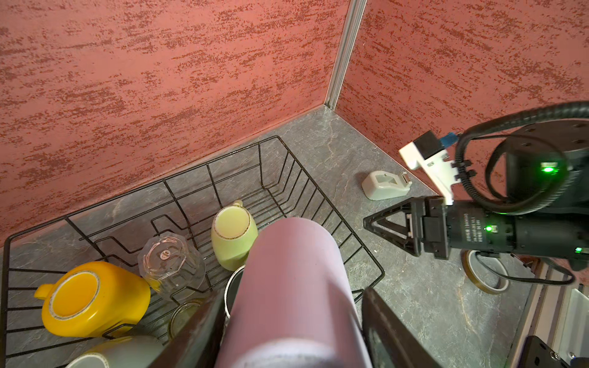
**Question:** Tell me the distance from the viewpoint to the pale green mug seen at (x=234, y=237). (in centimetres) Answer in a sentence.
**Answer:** The range from the camera to the pale green mug seen at (x=234, y=237) is 30.9 centimetres.

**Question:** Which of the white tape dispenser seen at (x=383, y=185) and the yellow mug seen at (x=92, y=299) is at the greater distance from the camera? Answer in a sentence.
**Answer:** In this photo, of the white tape dispenser seen at (x=383, y=185) and the yellow mug seen at (x=92, y=299), the more distant one is the white tape dispenser.

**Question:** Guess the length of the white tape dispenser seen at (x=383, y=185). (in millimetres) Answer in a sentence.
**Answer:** At its longest, the white tape dispenser seen at (x=383, y=185) measures roughly 128 millimetres.

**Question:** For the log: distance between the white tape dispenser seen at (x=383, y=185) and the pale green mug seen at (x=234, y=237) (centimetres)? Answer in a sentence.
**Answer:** The segment joining the white tape dispenser seen at (x=383, y=185) and the pale green mug seen at (x=234, y=237) has a length of 38.5 centimetres.

